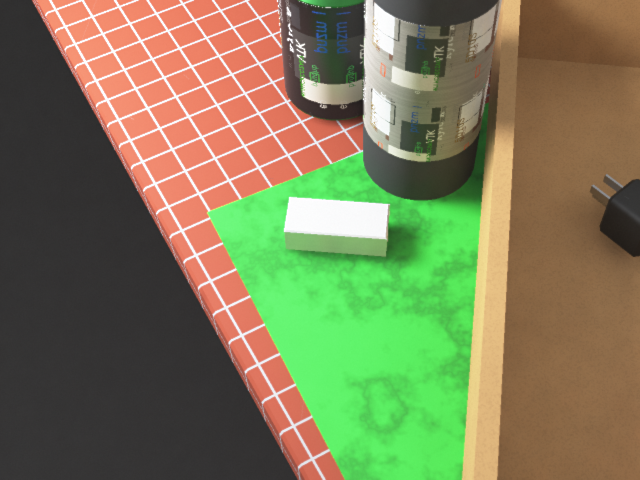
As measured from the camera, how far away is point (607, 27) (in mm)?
650

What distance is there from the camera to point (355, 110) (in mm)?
650

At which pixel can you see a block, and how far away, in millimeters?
[337, 226], 580 millimeters

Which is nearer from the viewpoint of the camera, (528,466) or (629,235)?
(528,466)

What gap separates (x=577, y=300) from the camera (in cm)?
56.5

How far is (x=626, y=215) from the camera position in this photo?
0.56m

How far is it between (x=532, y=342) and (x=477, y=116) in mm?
140

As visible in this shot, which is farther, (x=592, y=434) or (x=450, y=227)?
(x=450, y=227)

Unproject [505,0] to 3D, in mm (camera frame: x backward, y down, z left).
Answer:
(-614, -156, -121)

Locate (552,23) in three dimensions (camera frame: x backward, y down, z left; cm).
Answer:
(-65.4, -15.1, -16.2)

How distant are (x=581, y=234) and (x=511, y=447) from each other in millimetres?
154

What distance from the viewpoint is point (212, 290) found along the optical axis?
58.2cm

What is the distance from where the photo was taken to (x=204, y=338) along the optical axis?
1375 millimetres

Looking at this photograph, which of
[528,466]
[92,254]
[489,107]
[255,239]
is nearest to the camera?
[528,466]

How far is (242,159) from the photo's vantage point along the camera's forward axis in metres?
0.64

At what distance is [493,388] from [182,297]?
1005 mm

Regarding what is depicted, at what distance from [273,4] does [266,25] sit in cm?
2.4

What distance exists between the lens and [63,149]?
1.59 m
